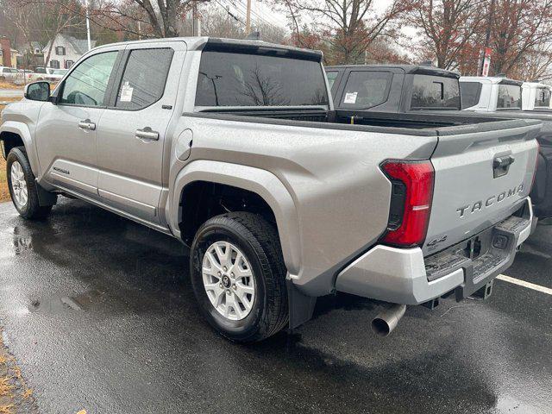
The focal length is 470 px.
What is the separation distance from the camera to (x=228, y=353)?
3.00 meters

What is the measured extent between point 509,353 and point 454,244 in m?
1.06

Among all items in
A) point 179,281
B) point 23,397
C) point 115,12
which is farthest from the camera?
point 115,12

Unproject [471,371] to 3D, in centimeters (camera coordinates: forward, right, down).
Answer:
(290, 122, 102)

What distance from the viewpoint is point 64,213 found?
5949mm

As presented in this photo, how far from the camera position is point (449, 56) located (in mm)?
15594

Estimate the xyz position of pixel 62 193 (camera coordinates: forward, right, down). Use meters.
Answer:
(5.18, -2.37, -0.15)

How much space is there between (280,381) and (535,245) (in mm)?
4090

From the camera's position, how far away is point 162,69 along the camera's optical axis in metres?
3.64

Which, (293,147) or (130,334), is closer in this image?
(293,147)

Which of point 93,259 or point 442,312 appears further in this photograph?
point 93,259

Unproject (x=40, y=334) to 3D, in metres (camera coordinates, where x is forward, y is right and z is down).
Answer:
(3.13, -1.59, 0.85)

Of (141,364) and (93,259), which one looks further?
(93,259)

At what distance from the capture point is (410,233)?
2.23 metres

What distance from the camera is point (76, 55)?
7662cm

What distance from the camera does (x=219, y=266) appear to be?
3.13m

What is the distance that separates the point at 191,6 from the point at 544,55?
14.8m

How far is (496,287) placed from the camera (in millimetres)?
4191

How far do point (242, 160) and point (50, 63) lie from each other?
86355mm

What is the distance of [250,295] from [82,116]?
8.17 feet

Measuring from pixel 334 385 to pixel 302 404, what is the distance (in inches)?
10.4

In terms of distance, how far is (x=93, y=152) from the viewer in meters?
4.18

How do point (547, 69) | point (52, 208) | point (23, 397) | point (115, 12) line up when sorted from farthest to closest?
point (547, 69)
point (115, 12)
point (52, 208)
point (23, 397)
